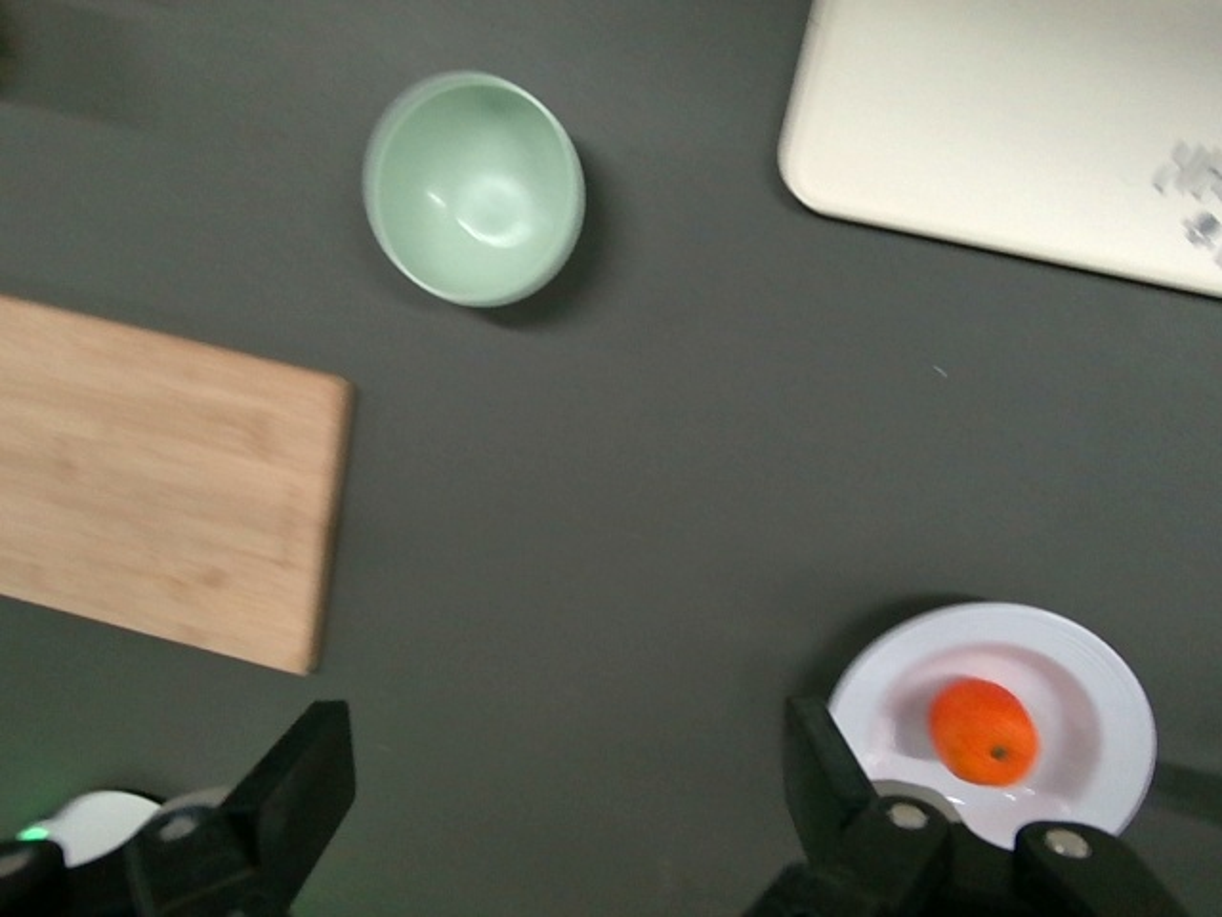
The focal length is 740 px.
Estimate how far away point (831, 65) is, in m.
0.464
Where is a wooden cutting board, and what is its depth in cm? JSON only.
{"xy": [172, 467], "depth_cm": 56.1}
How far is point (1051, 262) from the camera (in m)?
0.478
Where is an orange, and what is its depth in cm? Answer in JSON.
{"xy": [982, 730], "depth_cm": 48.9}
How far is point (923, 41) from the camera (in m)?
0.457
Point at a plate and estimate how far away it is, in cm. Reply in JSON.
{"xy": [1083, 698], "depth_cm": 50.6}
